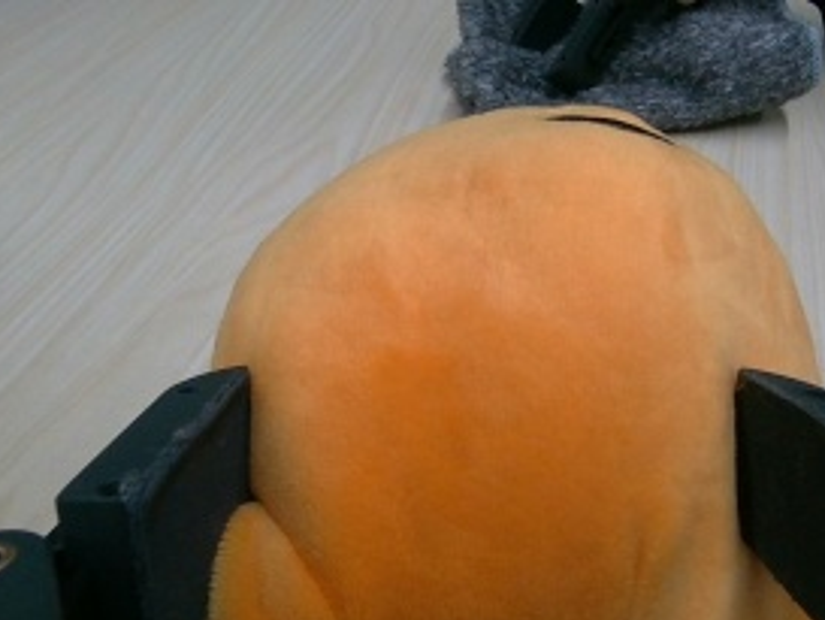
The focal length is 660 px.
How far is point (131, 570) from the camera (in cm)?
6.2
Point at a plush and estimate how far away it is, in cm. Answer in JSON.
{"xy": [506, 310], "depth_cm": 8.5}
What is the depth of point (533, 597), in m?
0.081
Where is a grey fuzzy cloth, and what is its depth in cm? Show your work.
Position in the image: (714, 62)
Edge pixels: (448, 65), (820, 65)
Apparent size = 820 - 448 = 372 px
Physical size ~ 16.9 cm
Distance from the camera = focal length * physical size / apparent size = 660 * 16.9 / 372 = 30.0 cm
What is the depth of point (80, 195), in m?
0.307
